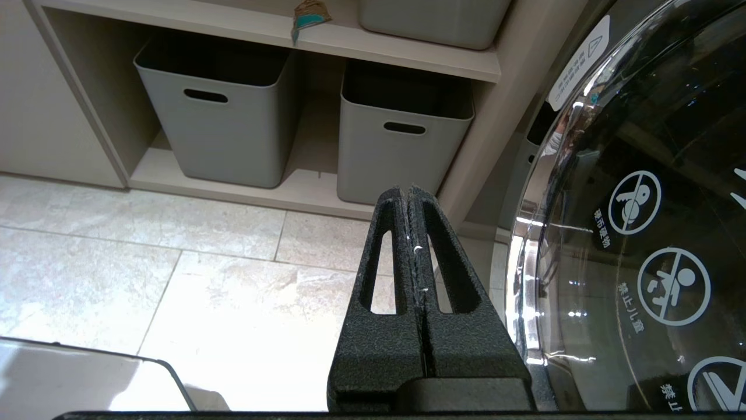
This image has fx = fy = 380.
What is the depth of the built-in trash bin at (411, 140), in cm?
75.4
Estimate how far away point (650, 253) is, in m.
0.28
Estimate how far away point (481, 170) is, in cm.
71.6
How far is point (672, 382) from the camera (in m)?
0.24
